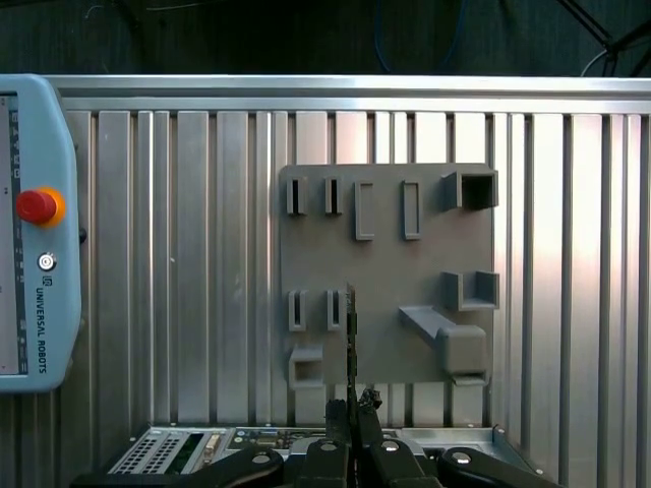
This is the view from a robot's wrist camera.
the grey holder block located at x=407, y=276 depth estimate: 39.6 centimeters
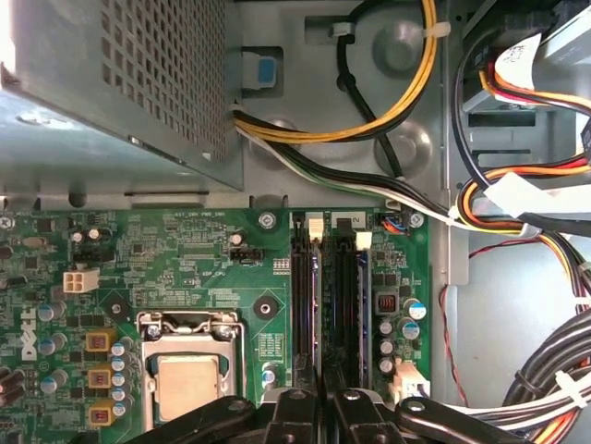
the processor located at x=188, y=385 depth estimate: 17.7 centimeters
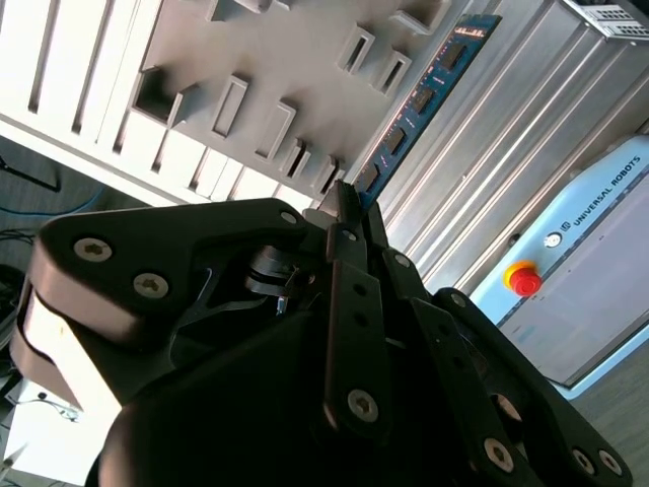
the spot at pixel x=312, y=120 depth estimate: 37.2 centimeters
